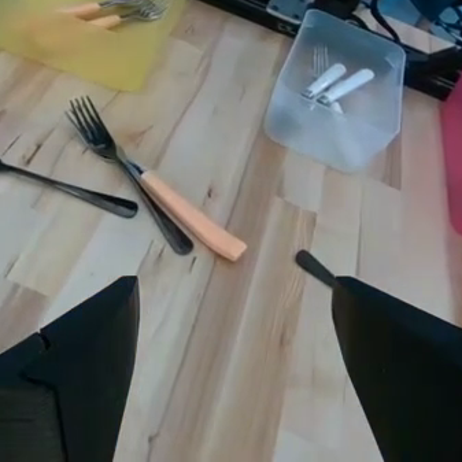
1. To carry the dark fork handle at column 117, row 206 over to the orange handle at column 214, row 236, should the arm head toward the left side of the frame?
No.
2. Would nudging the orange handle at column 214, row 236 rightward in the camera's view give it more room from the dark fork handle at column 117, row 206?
Yes.
